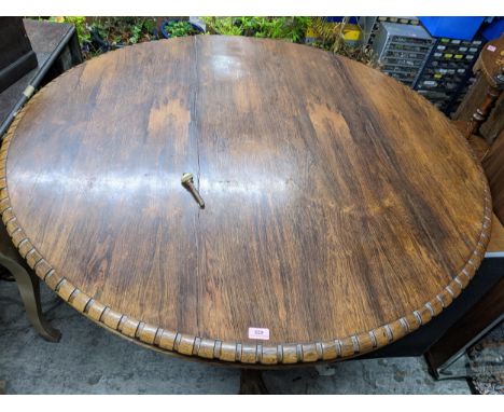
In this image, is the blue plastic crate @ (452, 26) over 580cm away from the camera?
no
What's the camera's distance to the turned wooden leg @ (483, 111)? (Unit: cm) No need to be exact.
211
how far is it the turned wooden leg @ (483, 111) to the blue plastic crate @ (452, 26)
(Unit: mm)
502
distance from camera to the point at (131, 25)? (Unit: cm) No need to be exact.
272
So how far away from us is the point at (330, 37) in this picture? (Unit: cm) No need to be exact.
251
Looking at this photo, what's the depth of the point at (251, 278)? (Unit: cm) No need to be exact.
123
